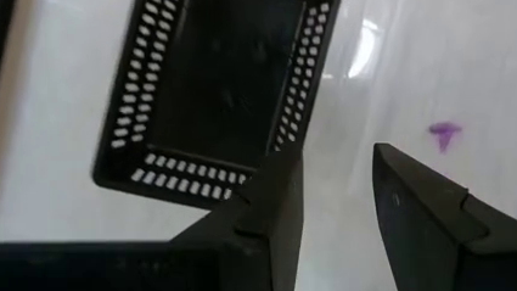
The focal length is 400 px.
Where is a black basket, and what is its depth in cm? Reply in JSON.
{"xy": [236, 4], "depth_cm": 27.1}
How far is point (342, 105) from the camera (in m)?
0.290
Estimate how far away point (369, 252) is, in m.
0.299
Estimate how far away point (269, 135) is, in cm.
27.9
